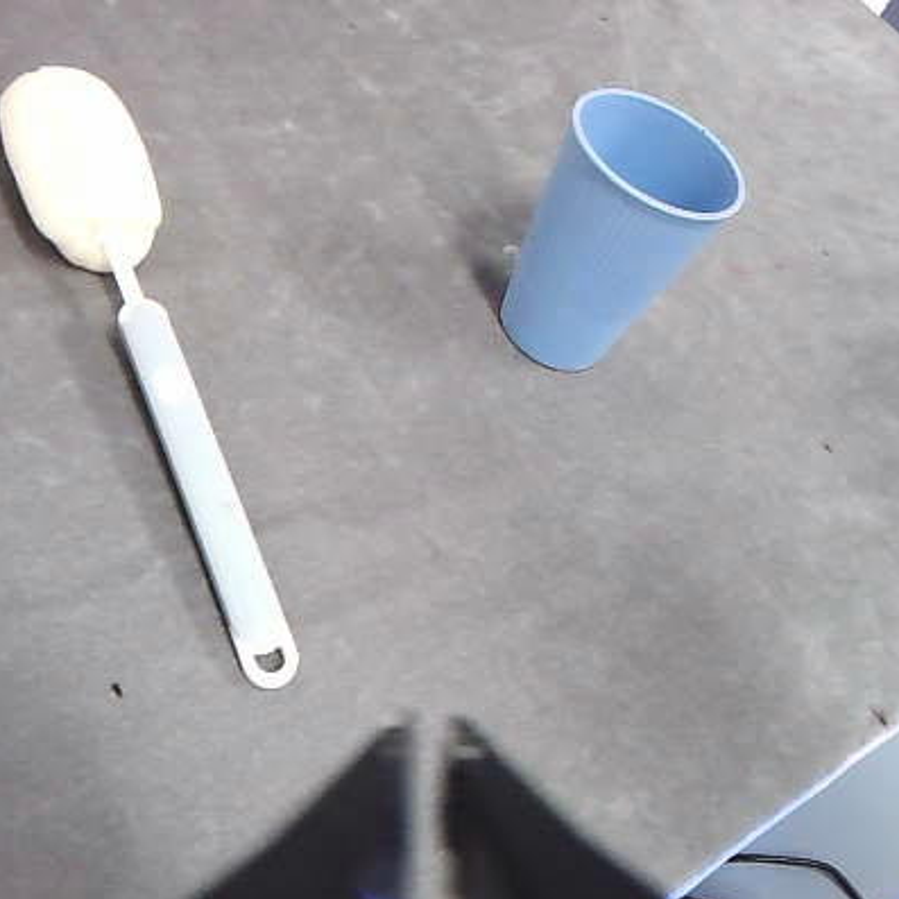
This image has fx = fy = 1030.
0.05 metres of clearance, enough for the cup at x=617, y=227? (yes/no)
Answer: no
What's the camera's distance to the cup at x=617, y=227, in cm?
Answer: The depth is 43.2 centimetres.
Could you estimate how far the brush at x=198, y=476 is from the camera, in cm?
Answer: About 37.6 centimetres from the camera.
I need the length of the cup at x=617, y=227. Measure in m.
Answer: I'd say 0.127 metres.
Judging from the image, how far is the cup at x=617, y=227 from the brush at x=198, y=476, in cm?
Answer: I'd say 20.4 centimetres.
